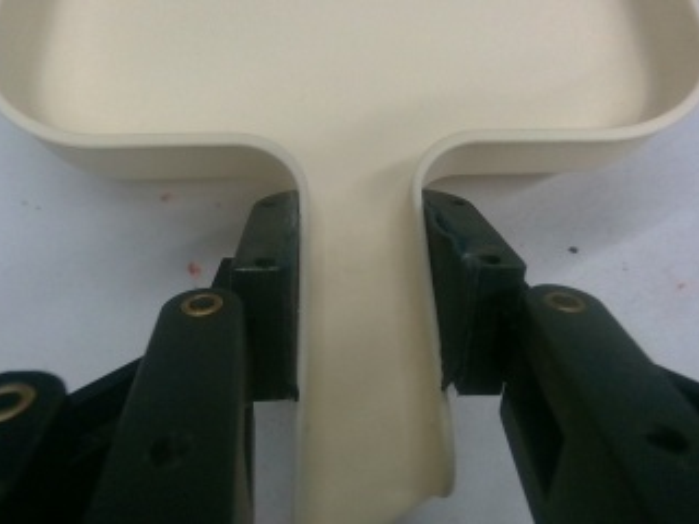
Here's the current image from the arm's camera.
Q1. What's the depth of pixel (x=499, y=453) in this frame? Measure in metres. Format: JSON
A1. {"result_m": 0.118}

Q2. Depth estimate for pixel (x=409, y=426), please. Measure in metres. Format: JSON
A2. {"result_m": 0.090}

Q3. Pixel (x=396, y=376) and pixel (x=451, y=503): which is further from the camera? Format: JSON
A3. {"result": "pixel (x=451, y=503)"}

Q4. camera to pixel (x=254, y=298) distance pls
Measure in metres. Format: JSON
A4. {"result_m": 0.069}

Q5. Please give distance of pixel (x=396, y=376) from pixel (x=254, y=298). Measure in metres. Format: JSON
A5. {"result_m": 0.038}

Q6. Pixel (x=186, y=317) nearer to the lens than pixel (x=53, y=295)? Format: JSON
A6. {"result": true}

